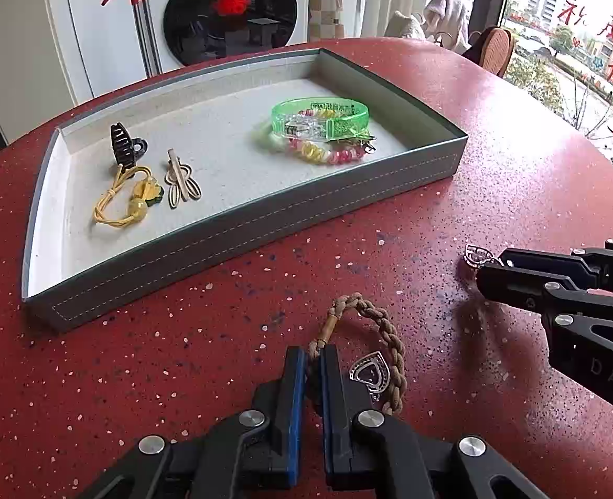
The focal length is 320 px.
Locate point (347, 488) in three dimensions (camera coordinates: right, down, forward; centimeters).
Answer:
(1.0, 5.8, 6.3)

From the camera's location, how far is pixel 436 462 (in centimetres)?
6.2

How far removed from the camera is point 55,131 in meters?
0.221

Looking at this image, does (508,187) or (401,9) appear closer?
(508,187)

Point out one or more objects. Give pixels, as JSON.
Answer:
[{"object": "pastel bead bracelet", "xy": [321, 154]}, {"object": "small silver heart pendant", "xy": [476, 255]}]

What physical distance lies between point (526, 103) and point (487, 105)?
105 mm

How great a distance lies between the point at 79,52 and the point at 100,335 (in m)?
1.196

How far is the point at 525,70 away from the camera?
3462 millimetres

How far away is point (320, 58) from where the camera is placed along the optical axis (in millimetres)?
320

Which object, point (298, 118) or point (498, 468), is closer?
point (498, 468)

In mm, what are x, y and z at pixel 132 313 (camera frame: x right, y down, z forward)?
(-93, 33, 153)

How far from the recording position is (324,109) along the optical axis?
0.840 feet

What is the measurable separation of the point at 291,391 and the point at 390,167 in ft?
0.461

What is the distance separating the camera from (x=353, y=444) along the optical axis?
0.235 ft

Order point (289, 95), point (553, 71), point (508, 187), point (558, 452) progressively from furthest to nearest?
point (553, 71), point (289, 95), point (508, 187), point (558, 452)

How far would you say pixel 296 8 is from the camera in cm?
101.0

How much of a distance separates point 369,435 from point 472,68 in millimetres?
563

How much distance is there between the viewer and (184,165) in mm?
221
